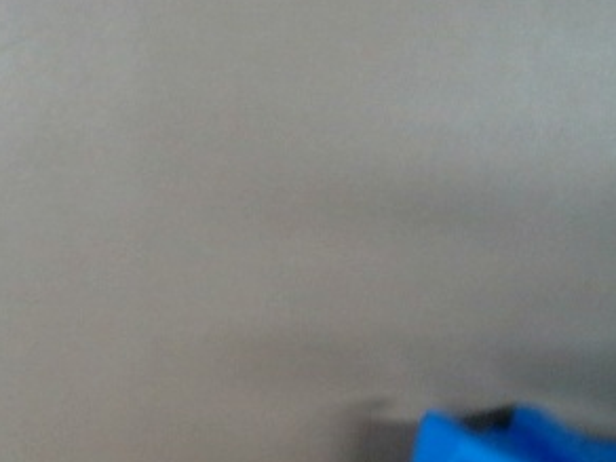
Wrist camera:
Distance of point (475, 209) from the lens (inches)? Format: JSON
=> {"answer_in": 19.0}
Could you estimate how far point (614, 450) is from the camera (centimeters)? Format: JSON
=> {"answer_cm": 48.4}
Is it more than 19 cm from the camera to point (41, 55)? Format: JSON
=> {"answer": true}
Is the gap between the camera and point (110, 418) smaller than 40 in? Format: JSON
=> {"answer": true}
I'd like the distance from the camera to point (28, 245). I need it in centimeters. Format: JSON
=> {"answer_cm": 44.8}
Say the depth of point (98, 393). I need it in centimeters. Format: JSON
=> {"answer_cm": 46.4}
